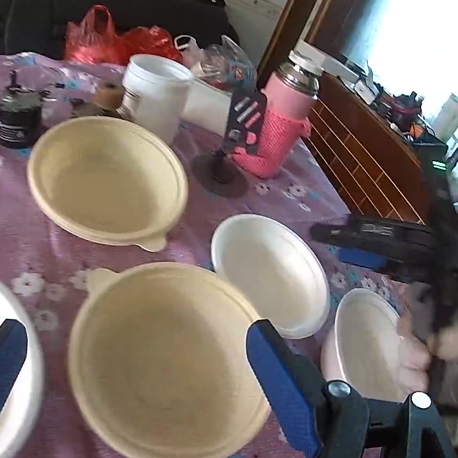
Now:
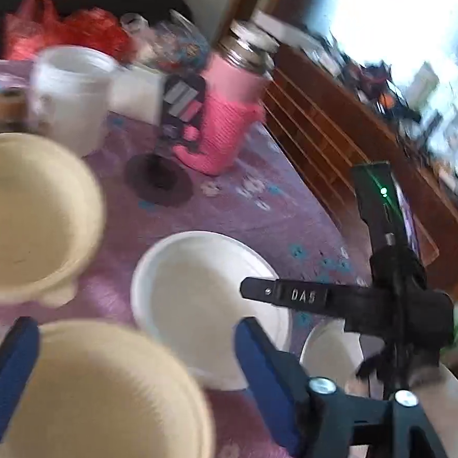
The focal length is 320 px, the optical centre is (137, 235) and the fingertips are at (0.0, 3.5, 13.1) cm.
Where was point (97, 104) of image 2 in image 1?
[177, 106]
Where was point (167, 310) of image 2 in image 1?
[235, 273]
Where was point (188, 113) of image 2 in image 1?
[250, 121]
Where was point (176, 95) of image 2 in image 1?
[241, 104]
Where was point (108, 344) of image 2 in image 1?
[195, 285]
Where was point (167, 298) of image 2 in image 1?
[235, 263]
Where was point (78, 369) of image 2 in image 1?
[167, 306]
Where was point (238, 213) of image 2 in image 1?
[285, 210]
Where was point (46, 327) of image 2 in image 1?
[145, 267]
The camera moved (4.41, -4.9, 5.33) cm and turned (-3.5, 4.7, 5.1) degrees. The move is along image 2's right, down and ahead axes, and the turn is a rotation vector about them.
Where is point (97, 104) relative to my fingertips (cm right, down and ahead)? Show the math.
Match in image 1: (177, 106)
Lens distortion: too large to triangulate
Depth ≈ 30.6 cm
Right of the camera ≈ -4.1 cm
Down from the camera ≈ -13.4 cm
Offset = (right, down, depth) − fingertips = (-4.1, -13.4, 30.6) − (0.0, 3.5, 13.1) = (-4.1, -16.9, 17.5) cm
Would the fingertips close on that exact spot? no
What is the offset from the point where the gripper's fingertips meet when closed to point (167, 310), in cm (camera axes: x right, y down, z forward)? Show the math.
Match in image 1: (235, 273)
Lens distortion: small
Corrected for the turn = (235, 273) rotated by (3.5, -4.7, -5.1) degrees = (209, 245)
Shift in y = 245 − 310 = -65 px
Pixels from centre = 245 − 235 = 10 px
Depth = (focal length × move down − pixels from centre × move ahead) ÷ shift = (320 × (-4.9) − 10 × 5.33) ÷ (-65) = (-1568 − 53.3) ÷ (-65) = -1621.3 ÷ (-65) = 24.9 cm
Right of the camera ≈ 2.4 cm
Down from the camera ≈ 6.0 cm
Offset = (right, down, depth) − fingertips = (2.4, 6.0, 24.9) − (0.0, 3.5, 13.1) = (2.4, 2.5, 11.8) cm
Would the fingertips close on that exact spot? no
